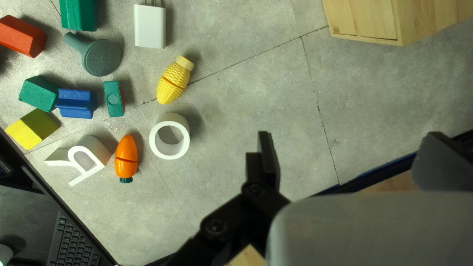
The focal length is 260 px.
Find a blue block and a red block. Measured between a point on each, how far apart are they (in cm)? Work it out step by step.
Blue block: pixel (76, 103), depth ≈ 36.7 cm
Red block: pixel (22, 37), depth ≈ 32.6 cm
Difference in the image plane ≈ 8.9 cm
Depth difference = 36.7 - 32.6 = 4.1 cm
Distance = √(difference in the image plane² + depth difference²) = √(8.9² + 4.1²) = 9.8 cm
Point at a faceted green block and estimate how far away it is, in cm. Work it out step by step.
Pixel: (38, 93)
Edges: (34, 106), (46, 79)
Size in pixels = √((46 - 34)² + (106 - 79)²) = 30 px
Real size ≈ 4.1 cm
Depth = focal length × real size / size in pixels = 260 × 4.1 / 30 = 35.5 cm
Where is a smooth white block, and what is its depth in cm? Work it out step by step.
Pixel: (87, 156)
Edges: (72, 147), (89, 176)
Size in pixels = √((89 - 72)² + (176 - 147)²) = 34 px
Real size ≈ 5.1 cm
Depth = focal length × real size / size in pixels = 260 × 5.1 / 34 = 39.0 cm
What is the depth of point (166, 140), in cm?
44.6
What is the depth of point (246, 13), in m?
0.387
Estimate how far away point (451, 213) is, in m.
0.074
